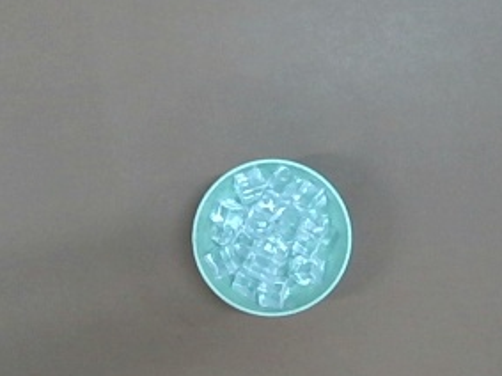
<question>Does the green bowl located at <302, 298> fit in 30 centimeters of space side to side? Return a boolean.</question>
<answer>true</answer>
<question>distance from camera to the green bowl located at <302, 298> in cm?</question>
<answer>58.5</answer>
